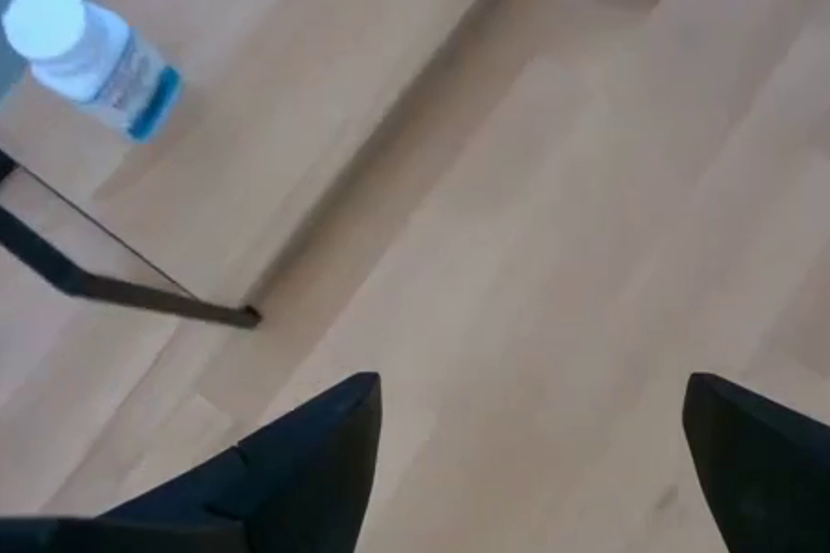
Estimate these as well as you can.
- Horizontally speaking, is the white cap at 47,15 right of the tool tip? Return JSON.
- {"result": false}
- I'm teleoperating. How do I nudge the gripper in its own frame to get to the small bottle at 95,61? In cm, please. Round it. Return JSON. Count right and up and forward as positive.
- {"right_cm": -20, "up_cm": 7, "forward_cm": 22}
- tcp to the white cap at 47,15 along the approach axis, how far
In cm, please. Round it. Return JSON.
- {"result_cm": 22}
